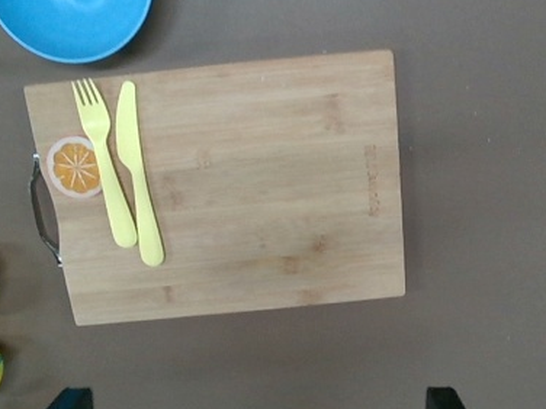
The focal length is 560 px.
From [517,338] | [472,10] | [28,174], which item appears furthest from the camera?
[517,338]

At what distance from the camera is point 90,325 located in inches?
22.92

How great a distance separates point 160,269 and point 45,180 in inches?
5.25

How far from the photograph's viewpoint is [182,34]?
498 millimetres

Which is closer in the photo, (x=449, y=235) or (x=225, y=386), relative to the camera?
(x=449, y=235)

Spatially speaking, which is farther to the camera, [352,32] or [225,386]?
[225,386]

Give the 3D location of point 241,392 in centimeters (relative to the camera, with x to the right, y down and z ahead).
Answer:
(-3.2, 19.8, 60.1)

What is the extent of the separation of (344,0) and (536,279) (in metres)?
0.33

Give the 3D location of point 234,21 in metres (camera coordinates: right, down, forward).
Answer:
(-0.034, -0.163, 0.494)

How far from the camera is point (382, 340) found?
0.58 m

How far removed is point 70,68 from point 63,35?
0.138 feet

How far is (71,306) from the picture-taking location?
1.841ft

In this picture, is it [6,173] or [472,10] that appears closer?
[472,10]

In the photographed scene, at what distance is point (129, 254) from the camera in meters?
0.54

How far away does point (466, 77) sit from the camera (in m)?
0.50

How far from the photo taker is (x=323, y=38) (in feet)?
1.63

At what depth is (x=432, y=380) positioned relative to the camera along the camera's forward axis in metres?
0.59

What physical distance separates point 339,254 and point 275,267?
0.06m

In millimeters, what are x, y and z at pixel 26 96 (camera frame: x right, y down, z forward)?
(-219, -97, 505)

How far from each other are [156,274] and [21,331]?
0.528 feet

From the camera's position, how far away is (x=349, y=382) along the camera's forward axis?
59.5 cm

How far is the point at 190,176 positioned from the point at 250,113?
0.08 m

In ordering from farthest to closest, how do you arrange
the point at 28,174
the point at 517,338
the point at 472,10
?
the point at 517,338, the point at 28,174, the point at 472,10
